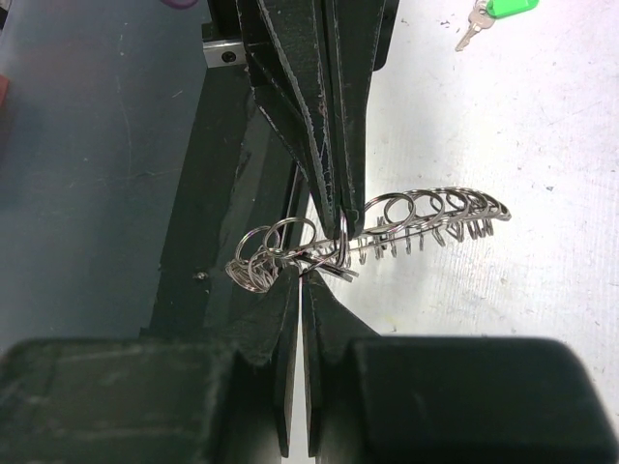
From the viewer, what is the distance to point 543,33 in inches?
14.38

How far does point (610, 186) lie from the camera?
1.075 ft

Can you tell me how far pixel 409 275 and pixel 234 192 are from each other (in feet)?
0.675

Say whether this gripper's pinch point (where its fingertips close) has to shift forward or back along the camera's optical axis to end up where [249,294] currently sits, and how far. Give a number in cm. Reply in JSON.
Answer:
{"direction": "forward", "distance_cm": 24.8}

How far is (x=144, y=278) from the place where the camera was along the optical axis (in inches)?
17.11

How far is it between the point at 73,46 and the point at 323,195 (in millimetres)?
580

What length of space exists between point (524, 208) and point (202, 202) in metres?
0.328

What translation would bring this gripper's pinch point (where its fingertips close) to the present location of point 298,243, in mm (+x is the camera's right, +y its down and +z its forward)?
(-7, -6, 248)

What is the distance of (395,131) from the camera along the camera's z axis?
38.7 centimetres

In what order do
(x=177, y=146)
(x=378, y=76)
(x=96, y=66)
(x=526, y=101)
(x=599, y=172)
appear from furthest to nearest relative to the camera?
(x=96, y=66) → (x=177, y=146) → (x=378, y=76) → (x=526, y=101) → (x=599, y=172)

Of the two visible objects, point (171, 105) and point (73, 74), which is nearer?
point (171, 105)

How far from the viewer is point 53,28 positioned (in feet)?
1.795

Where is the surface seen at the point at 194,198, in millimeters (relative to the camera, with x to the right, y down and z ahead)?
(-129, -37, 435)

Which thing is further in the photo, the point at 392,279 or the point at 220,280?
the point at 220,280

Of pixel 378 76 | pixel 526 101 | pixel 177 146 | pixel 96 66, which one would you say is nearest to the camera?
pixel 526 101

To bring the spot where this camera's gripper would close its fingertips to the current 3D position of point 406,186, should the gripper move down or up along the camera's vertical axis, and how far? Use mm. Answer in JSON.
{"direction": "up", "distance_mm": 63}

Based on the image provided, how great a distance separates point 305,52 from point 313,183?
0.042 m

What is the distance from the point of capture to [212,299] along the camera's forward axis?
0.407m

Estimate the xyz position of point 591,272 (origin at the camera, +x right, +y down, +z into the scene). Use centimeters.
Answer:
(24.2, 3.5, 32.0)

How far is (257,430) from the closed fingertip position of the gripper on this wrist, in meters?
0.092

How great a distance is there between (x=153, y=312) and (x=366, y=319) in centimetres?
23.6

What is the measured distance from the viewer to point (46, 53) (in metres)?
0.542

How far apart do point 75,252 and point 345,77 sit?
0.467 meters

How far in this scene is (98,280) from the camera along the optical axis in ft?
1.480

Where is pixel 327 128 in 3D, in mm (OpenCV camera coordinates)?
(6, -32, 119)

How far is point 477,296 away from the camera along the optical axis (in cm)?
34.0

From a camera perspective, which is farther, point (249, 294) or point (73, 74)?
point (73, 74)
